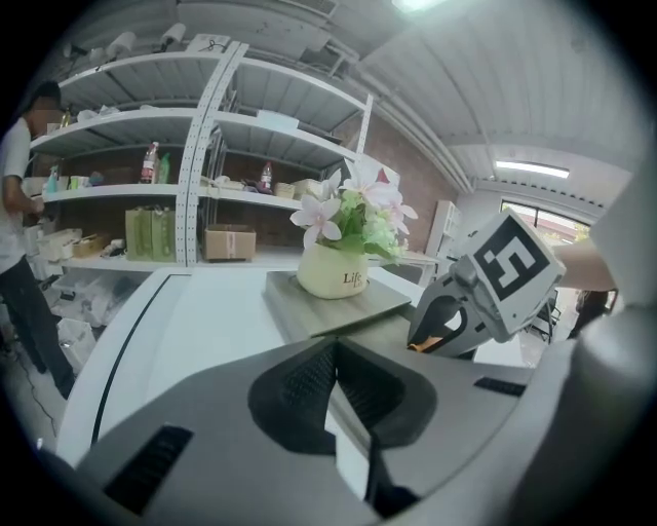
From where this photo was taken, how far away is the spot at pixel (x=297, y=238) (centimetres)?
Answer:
161.1
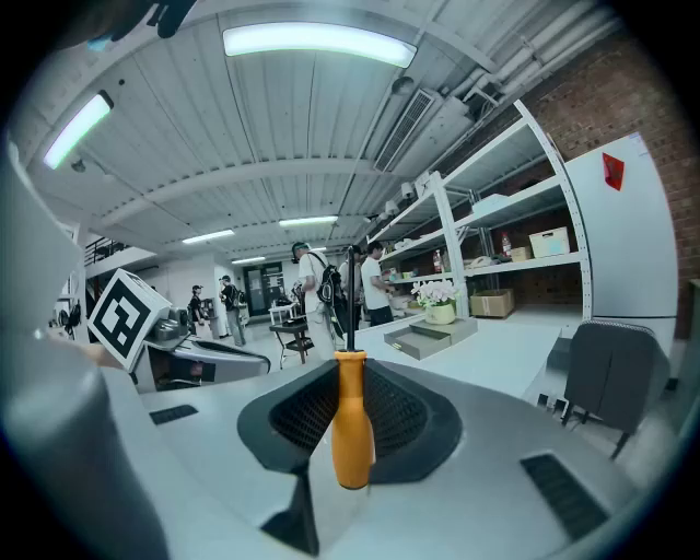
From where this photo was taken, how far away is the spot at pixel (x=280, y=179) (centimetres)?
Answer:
233.2
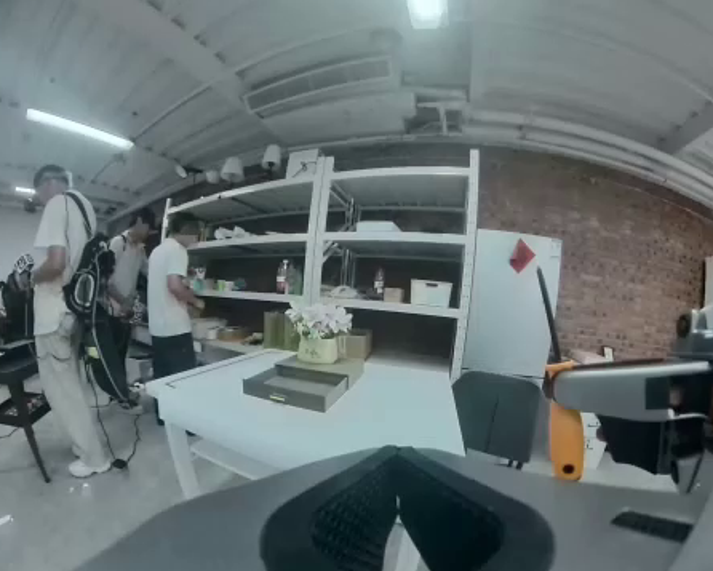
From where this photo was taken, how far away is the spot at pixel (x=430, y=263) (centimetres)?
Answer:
194.7
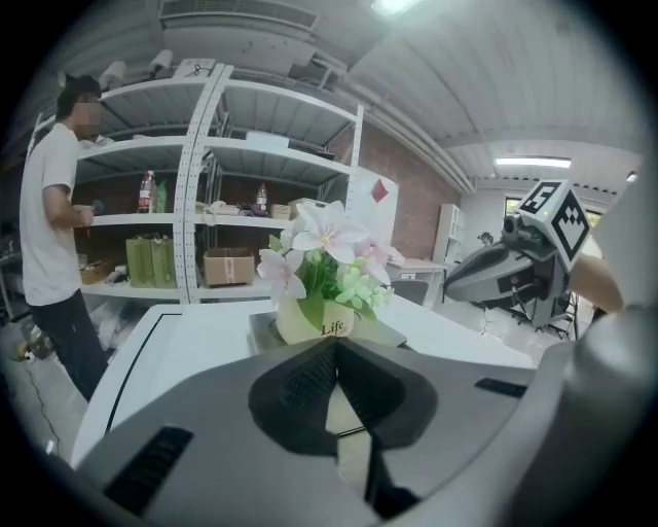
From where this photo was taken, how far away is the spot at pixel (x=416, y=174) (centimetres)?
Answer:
217.2
